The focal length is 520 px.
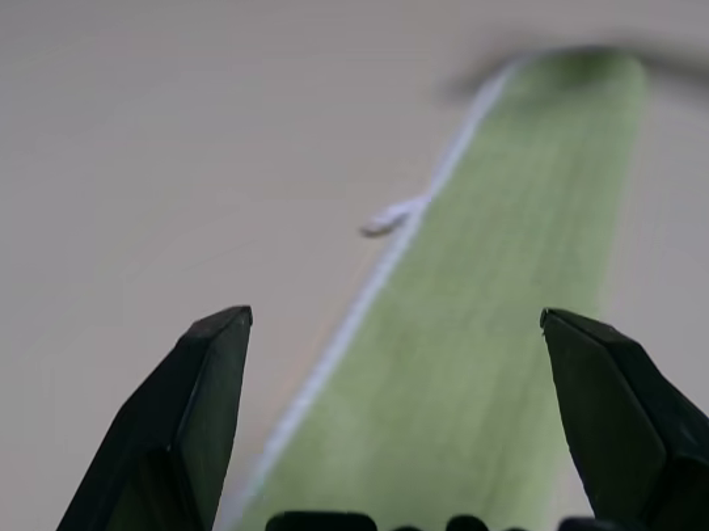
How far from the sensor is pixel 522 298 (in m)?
0.271

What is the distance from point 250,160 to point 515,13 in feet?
1.079

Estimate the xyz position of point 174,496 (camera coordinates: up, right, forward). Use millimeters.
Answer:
(-36, -28, 79)

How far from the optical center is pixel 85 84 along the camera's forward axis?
462 millimetres

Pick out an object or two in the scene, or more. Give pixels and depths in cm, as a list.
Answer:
- small label (391, 219): 31.6 cm
- strip (505, 304): 26.9 cm

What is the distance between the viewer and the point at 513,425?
226mm

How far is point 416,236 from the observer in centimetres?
30.2

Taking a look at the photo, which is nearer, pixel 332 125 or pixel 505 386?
pixel 505 386

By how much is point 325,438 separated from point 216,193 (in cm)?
19.4

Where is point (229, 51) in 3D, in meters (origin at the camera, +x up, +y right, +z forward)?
(0.203, -0.118, 0.490)

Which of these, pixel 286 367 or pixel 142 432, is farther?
pixel 286 367

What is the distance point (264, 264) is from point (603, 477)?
0.236 m

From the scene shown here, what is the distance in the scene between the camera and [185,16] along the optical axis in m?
0.554

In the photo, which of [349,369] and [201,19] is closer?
[349,369]

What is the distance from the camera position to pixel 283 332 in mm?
267

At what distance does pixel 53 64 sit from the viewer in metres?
0.491

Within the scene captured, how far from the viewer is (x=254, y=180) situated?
356mm

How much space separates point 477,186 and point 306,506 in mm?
216
